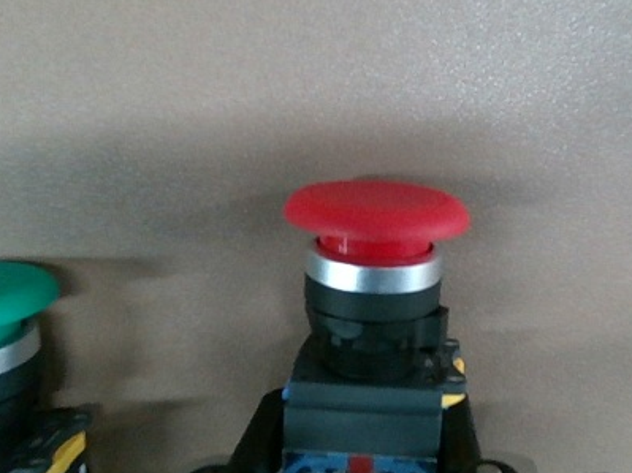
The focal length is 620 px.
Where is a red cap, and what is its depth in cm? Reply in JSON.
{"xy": [385, 223], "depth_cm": 12.2}
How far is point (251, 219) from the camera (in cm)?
15.0
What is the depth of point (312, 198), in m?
0.131
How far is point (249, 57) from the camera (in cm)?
14.4
